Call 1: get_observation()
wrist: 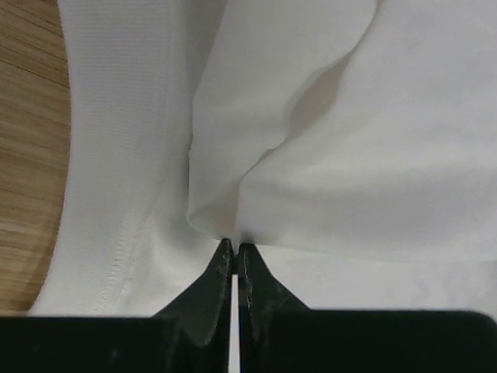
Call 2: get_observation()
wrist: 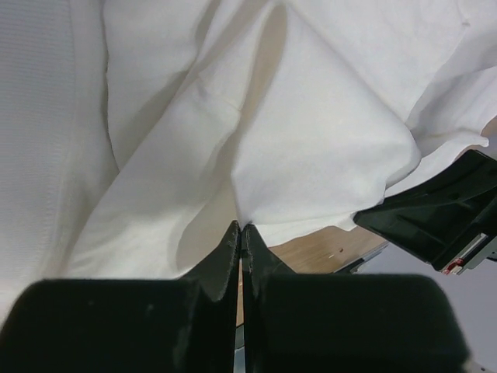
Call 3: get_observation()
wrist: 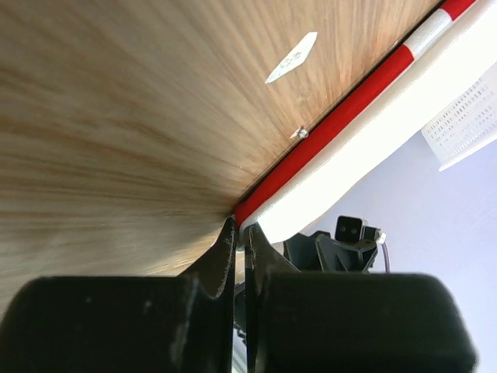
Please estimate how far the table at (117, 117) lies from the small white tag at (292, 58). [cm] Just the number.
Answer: 4.5
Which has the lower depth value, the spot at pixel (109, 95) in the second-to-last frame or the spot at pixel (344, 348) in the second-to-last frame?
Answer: spot at pixel (344, 348) in the second-to-last frame
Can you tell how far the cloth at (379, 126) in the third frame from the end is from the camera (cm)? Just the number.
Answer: 13.7
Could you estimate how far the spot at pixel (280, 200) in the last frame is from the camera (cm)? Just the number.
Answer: 13.8
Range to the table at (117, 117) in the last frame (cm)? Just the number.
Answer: 4.9
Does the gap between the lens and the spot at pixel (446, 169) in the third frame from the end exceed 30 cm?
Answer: No
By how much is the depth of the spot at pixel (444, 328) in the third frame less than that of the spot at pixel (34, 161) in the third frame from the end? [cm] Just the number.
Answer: 8.3
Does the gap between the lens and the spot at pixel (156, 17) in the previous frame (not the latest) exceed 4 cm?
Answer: Yes
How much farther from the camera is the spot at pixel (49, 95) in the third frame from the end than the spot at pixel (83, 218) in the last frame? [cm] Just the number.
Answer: 4.0
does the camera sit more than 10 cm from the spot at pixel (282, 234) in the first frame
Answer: Yes
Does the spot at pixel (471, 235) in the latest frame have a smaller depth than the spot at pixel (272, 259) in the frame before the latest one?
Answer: No
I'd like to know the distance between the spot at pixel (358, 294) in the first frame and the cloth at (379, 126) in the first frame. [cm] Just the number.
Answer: 11.9
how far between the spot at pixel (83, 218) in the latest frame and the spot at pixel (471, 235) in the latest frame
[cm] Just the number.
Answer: 88.4
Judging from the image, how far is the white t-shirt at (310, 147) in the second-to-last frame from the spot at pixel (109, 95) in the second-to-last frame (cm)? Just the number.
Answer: 11.2
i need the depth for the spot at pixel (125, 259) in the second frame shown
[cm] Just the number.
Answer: 14.4
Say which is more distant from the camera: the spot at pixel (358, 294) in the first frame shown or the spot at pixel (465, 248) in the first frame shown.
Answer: spot at pixel (358, 294) in the first frame shown
